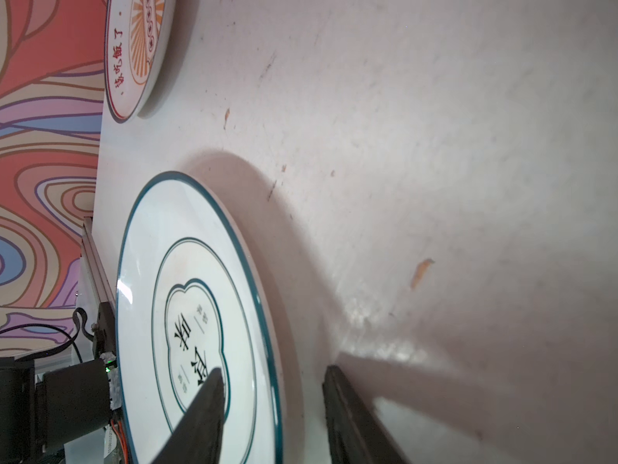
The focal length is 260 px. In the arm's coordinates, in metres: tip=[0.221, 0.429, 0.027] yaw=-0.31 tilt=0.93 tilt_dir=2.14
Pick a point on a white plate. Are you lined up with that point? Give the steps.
White plate: at (193, 313)
Spot straight below the gripper: (286, 384)
Gap right in the picture ~ -0.090 m
Gap up in the picture ~ 0.008 m
Picture right, in the arm's axes = (cos(yaw), sin(yaw)) = (cos(-0.31), sin(-0.31)) = (0.952, -0.305)
Picture up, in the arm's axes = (-sin(yaw), cos(yaw)) = (0.305, 0.952)
Move = gap right * picture right + gap up * picture up = -0.090 * (0.952, -0.305) + 0.008 * (0.305, 0.952) = (-0.083, 0.035) m
Goal = tip + move = (0.221, 0.429) + (-0.083, 0.035) = (0.138, 0.464) m
Distance to move = sqrt((-0.083)**2 + 0.035**2) = 0.090 m
Lined up (within 0.02 m)? 0.090 >= 0.02, so no
